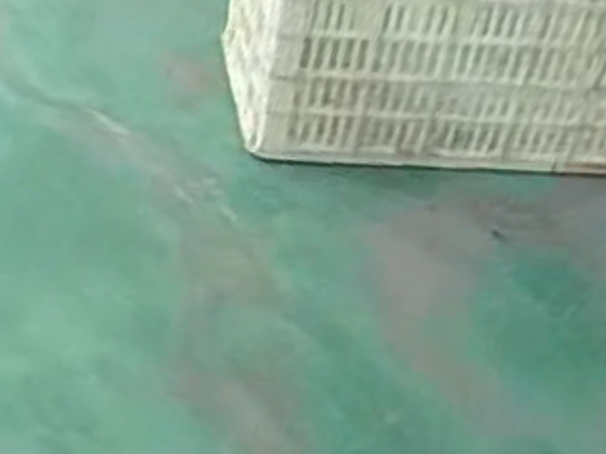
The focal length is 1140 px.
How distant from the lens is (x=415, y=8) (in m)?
1.094

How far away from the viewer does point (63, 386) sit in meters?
0.897

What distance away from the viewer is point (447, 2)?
1096mm

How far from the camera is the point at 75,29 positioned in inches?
53.32

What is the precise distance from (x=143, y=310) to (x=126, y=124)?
11.57 inches

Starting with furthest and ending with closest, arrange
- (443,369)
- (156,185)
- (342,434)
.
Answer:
(156,185), (443,369), (342,434)

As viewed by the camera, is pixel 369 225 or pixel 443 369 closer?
pixel 443 369

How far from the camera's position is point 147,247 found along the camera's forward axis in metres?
1.040

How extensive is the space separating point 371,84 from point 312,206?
0.436 ft

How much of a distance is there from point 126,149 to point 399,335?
35.0 cm

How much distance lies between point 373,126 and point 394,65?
0.066 meters

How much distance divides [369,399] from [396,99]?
0.343 m

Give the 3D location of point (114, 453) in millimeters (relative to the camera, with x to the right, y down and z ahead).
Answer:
(-140, 169, 840)

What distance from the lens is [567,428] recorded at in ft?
3.114

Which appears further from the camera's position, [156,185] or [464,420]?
[156,185]

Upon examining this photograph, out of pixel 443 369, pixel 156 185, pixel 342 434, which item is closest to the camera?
pixel 342 434

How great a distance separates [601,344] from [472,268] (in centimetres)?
13.5

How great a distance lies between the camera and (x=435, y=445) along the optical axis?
90.8 cm

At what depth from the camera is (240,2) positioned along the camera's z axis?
4.031ft

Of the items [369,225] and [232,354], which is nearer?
[232,354]

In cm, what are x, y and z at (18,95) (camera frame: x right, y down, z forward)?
(-31.0, -14.4, 122.7)

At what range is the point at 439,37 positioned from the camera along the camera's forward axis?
1116mm

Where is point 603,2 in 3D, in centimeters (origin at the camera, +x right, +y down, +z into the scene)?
(27.6, -20.7, 110.6)
